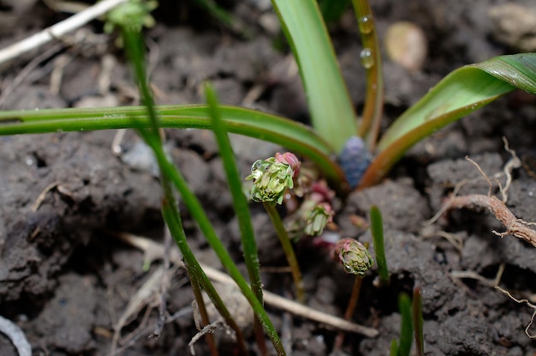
1. How far away from the viewer does the plant stem at <286, 249> sit?
(A) 9.3 inches
(B) 1.9 inches
(C) 20.3 inches
(D) 4.2 inches
(A)
2. How far off is the green stem at <140, 74> from the grass blade at <379, 244>?
(A) 6.4 inches
(B) 3.4 inches
(B)
3. the depth at the small stone at <407, 45>?
(A) 12.0 inches
(B) 5.5 inches
(A)
4. Answer this for the image: the narrow grass blade at <235, 194> closer to the camera than the point at <354, 223>?
(A) No
(B) Yes
(B)
5. i need the depth for the thin root at <268, 295>
(A) 21.2 inches
(B) 10.0 inches
(B)
6. Find the depth of the green stem at <140, 74>.
(A) 6.5 inches
(B) 14.1 inches
(A)
